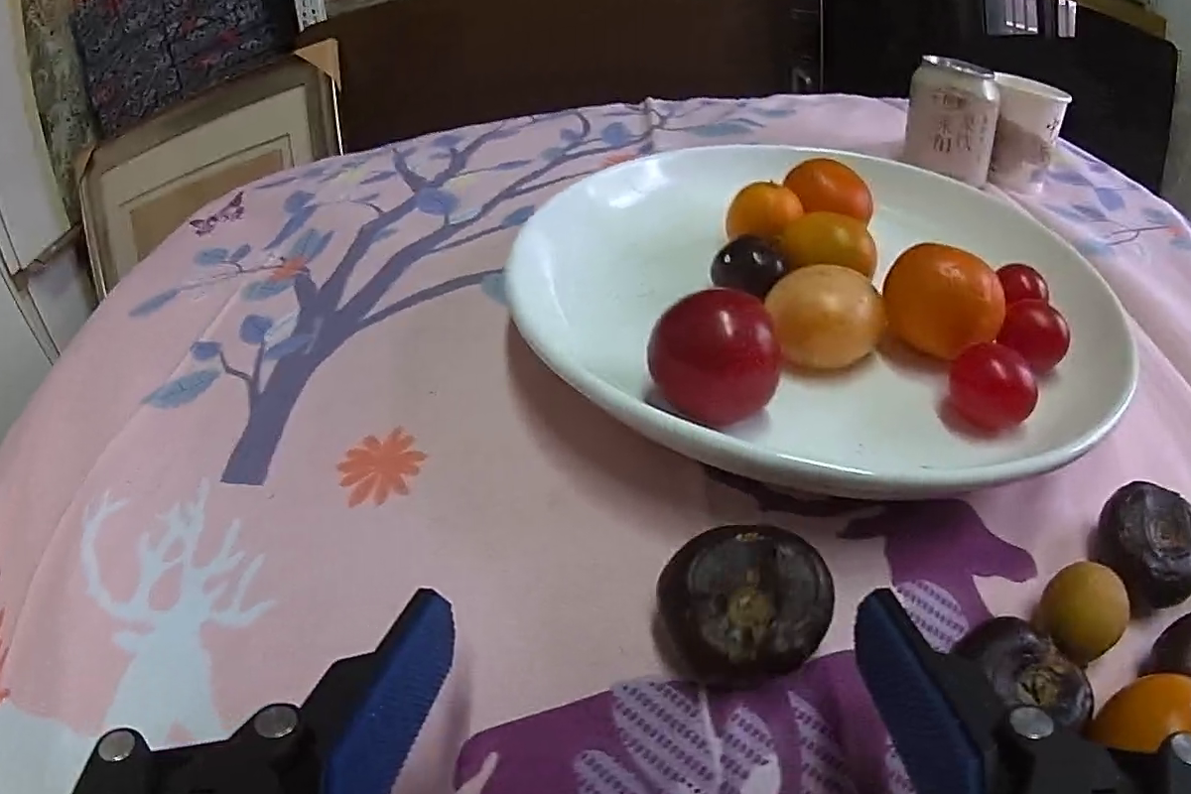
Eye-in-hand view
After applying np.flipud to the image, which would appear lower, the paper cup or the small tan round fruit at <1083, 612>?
the paper cup
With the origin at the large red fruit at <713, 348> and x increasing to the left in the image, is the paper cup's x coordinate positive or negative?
negative
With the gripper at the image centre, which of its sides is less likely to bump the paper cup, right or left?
left
